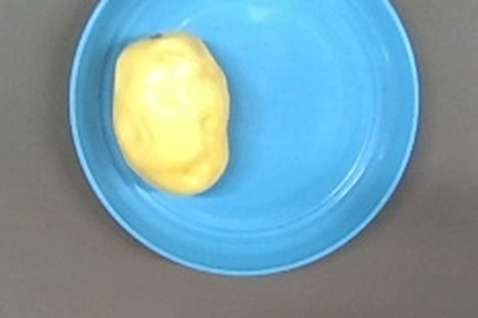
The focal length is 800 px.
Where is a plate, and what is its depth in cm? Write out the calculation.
Pixel: (306, 37)
Edges: (70, 99), (417, 99)
Apparent span = 417 − 70 = 347 px
True span ≈ 20.0 cm
Distance from the camera = focal length × true span ÷ apparent span = 800 × 20.0 ÷ 347 = 46.1 cm
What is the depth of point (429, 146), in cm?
49.2
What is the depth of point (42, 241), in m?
0.491
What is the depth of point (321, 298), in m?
0.513
